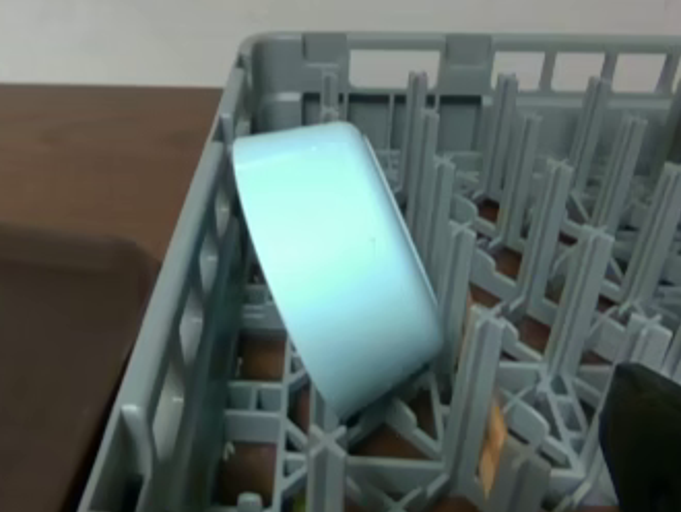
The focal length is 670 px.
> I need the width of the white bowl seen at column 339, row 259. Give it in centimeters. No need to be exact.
Something like 5 centimeters.
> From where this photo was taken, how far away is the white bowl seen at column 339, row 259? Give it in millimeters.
About 221 millimeters.
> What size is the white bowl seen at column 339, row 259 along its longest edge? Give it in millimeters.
Around 104 millimeters long.
